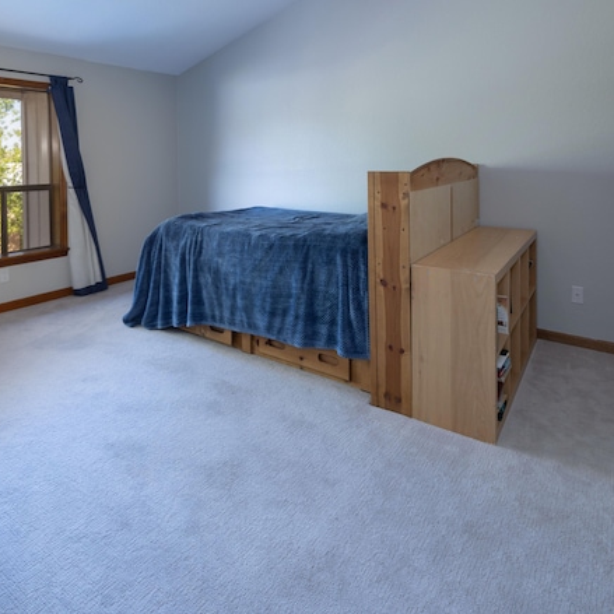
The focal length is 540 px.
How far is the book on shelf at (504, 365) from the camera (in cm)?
234.4
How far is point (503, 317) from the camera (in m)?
2.35
